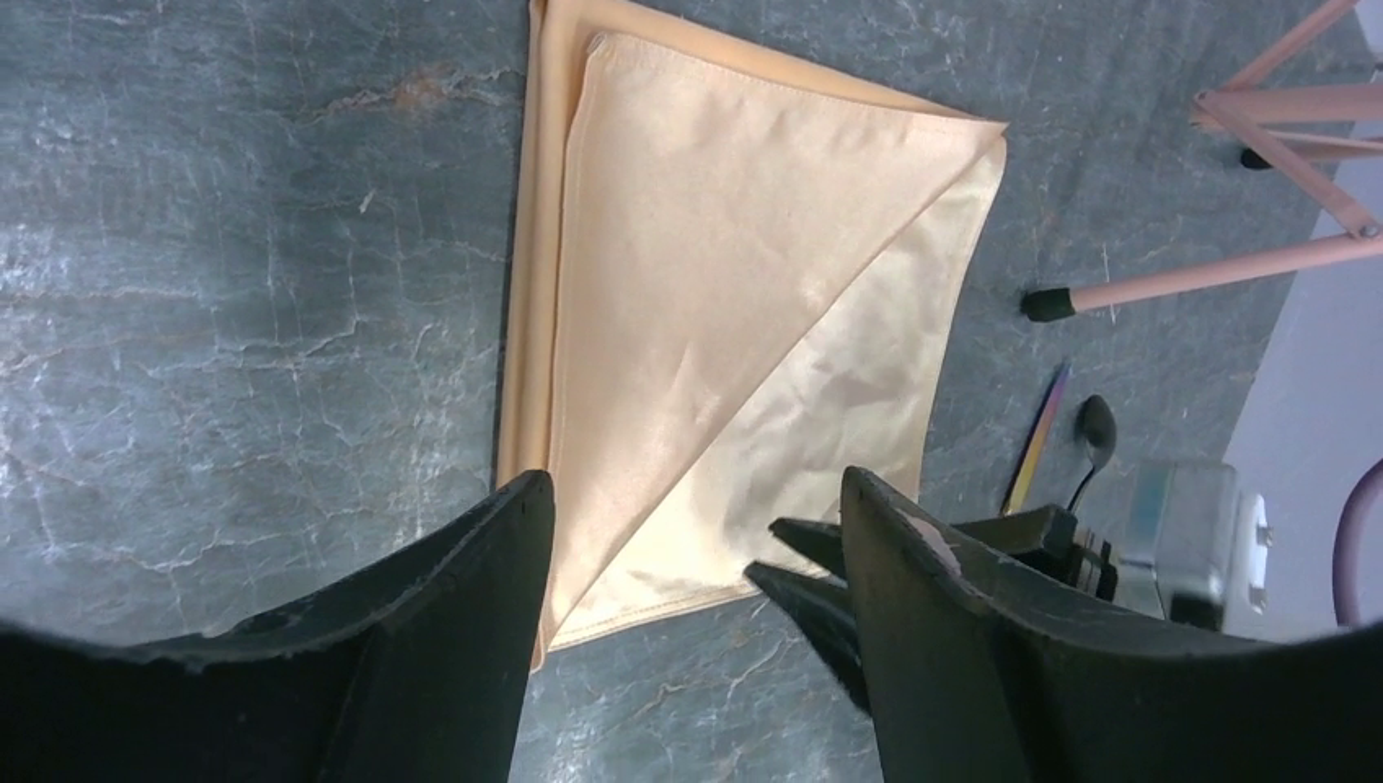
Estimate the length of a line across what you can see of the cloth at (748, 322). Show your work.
Real size: about 24.8 cm
Edge pixels: (727, 599), (770, 51)
Size in pixels = sqrt((770 - 727)^2 + (599 - 51)^2) = 550 px
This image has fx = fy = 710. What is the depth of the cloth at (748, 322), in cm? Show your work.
Distance = focal length * real size / size in pixels = 710 * 24.8 / 550 = 32.0 cm
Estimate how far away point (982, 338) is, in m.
0.417
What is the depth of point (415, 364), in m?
0.234
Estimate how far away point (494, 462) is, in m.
0.260
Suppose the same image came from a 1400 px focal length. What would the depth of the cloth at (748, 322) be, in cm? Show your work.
Distance = focal length * real size / size in pixels = 1400 * 24.8 / 550 = 63.1 cm
